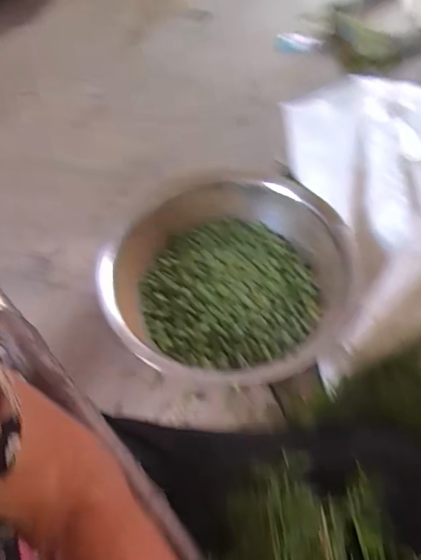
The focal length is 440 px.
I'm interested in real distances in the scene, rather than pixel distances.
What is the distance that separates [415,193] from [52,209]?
2.759ft

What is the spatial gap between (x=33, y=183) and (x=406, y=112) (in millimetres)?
936

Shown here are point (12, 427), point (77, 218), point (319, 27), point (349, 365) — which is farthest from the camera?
point (319, 27)

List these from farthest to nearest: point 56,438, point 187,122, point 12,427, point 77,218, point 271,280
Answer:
point 187,122 → point 77,218 → point 271,280 → point 56,438 → point 12,427

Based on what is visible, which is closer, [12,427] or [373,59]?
[12,427]

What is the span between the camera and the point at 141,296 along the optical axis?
2.978 ft

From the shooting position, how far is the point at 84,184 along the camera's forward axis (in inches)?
48.58

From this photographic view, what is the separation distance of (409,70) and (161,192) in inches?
35.88

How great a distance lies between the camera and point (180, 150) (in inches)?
52.87

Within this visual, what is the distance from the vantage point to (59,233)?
41.59 inches

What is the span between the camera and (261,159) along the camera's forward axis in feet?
3.965

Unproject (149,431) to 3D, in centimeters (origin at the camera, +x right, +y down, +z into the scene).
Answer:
(-6.0, 15.0, 43.9)

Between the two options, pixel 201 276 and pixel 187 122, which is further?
pixel 187 122

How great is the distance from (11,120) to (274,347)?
3.667ft

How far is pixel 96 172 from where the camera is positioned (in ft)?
3.972

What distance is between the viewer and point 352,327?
2.285ft

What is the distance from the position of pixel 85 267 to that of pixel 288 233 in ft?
1.572

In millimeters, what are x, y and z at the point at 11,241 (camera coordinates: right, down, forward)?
(-478, -92, 1061)

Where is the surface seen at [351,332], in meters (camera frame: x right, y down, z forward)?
(0.223, 0.083, 0.700)

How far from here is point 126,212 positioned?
1.134 meters

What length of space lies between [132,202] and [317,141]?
1.570 ft

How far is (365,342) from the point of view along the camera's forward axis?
732 mm

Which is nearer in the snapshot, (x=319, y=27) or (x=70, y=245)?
(x=70, y=245)
